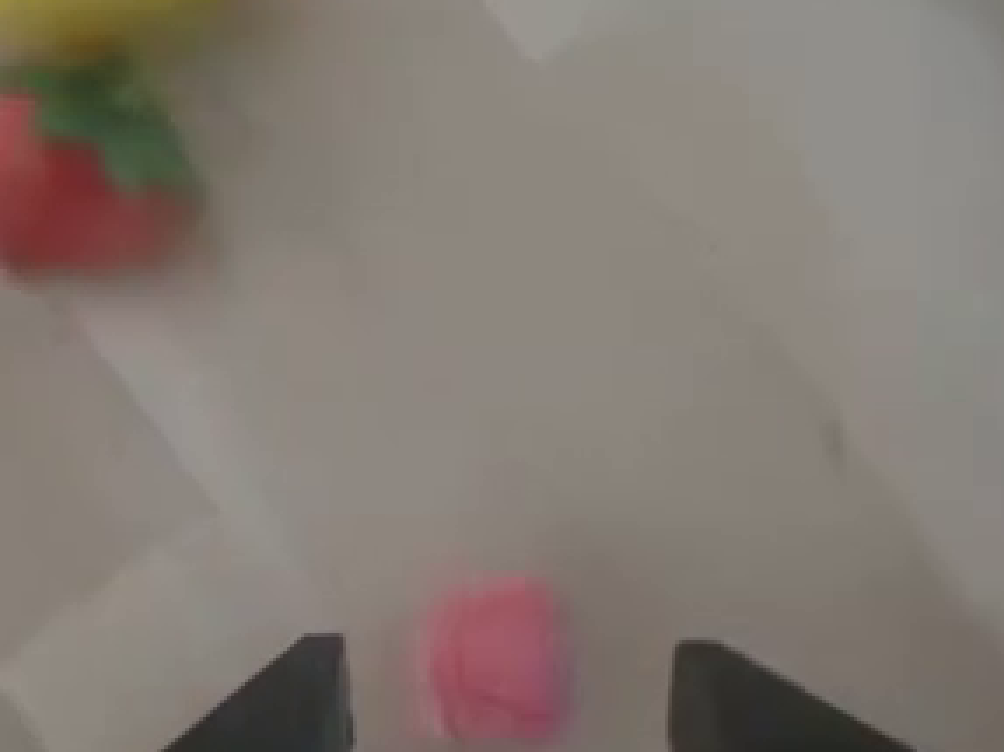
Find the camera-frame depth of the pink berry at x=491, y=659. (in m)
The depth is 0.191 m.
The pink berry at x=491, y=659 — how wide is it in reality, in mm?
I'd put it at 25 mm.
